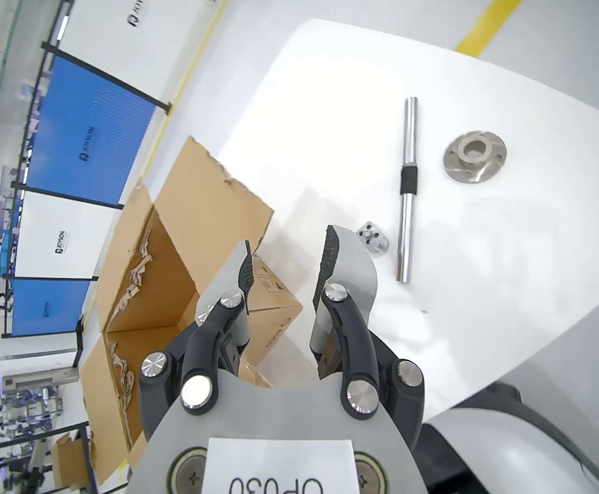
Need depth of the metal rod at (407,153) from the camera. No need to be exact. 0.26 metres
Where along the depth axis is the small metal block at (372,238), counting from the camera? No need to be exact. 0.29 metres
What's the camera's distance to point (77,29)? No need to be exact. 1.69 metres
